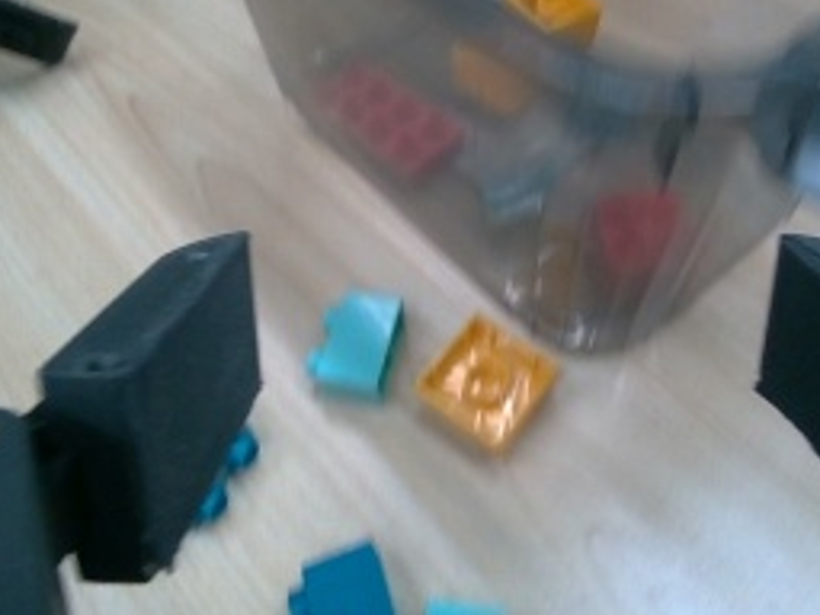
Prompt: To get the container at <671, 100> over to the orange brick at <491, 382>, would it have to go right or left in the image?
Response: left

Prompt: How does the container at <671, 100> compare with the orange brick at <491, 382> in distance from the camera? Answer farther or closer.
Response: closer

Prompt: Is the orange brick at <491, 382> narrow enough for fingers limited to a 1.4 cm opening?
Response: no

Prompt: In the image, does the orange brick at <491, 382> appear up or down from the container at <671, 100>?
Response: down

